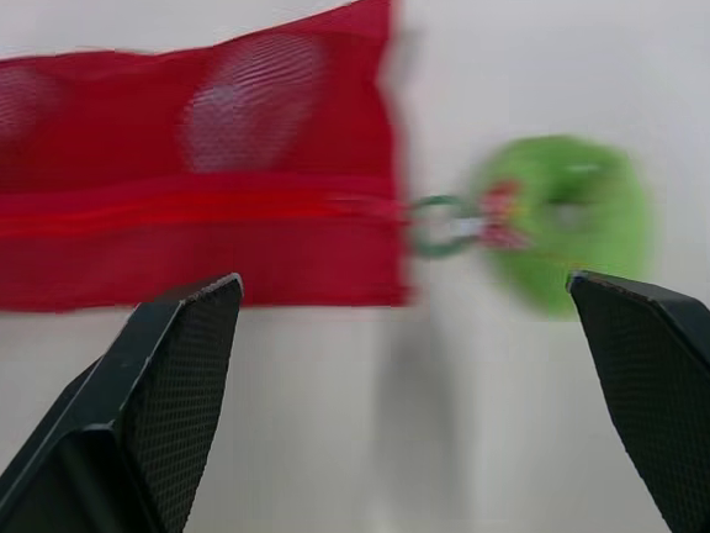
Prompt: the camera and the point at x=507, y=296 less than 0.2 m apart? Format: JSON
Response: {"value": true}

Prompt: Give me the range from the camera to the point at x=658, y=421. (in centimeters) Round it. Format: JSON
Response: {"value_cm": 7}

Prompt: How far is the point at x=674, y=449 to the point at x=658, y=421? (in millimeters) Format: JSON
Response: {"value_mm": 5}

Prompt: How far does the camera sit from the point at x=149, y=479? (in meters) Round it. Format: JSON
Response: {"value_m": 0.06}

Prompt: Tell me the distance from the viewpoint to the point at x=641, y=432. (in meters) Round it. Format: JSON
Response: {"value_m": 0.08}

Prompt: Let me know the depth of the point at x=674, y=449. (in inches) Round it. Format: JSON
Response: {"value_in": 3}

